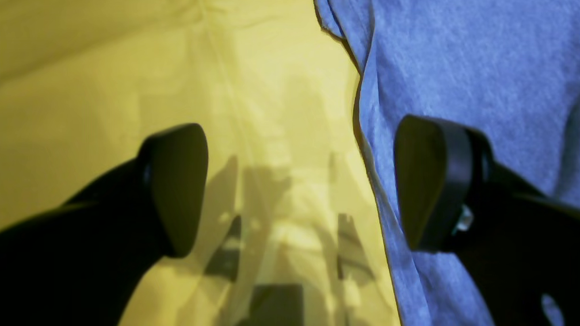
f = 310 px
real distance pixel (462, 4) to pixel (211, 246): 299 mm
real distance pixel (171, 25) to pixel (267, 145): 164 mm
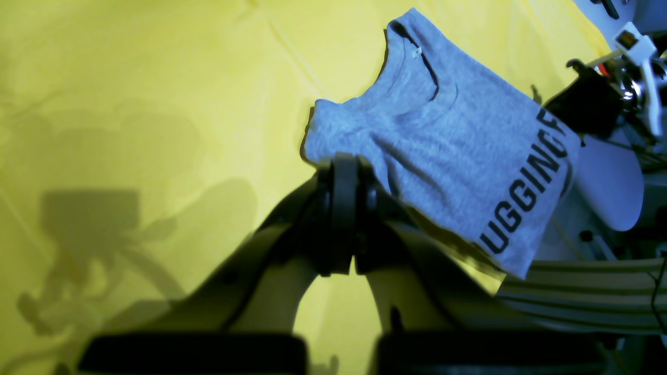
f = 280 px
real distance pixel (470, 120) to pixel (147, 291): 342 mm
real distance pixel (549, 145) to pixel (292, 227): 386 mm
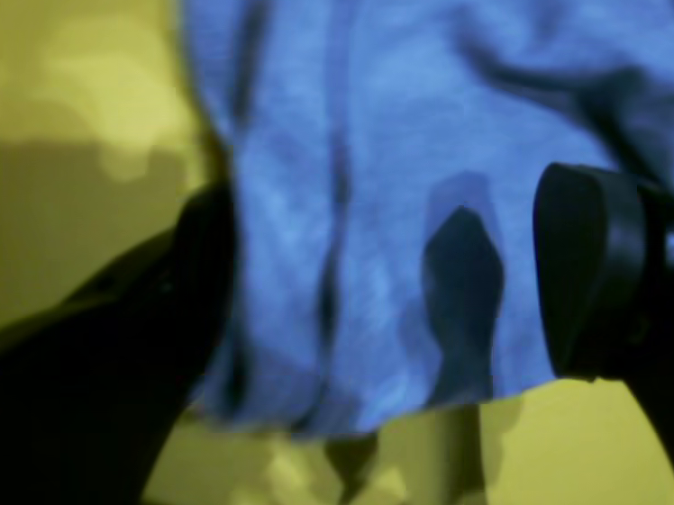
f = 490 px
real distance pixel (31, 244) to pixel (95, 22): 48 mm
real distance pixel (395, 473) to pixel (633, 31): 144 mm
